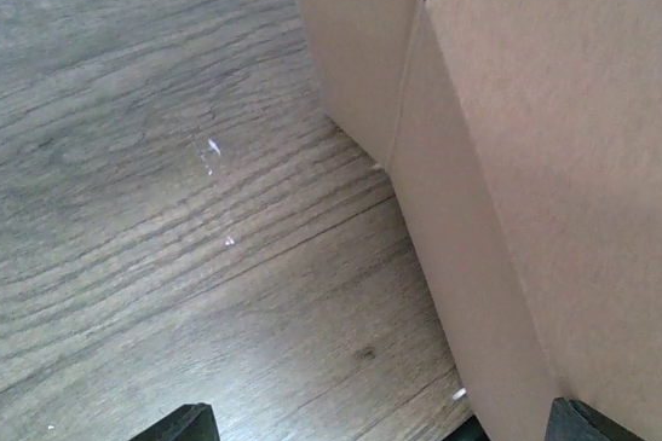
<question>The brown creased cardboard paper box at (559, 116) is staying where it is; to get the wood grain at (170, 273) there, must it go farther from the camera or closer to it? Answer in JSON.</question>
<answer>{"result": "closer"}</answer>
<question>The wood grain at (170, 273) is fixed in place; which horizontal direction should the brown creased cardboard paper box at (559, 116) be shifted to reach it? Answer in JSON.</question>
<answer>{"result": "left"}</answer>
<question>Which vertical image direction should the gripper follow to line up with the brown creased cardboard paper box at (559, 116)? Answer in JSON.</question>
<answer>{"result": "up"}</answer>
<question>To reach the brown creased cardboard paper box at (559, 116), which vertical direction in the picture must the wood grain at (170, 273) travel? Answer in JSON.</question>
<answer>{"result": "up"}</answer>
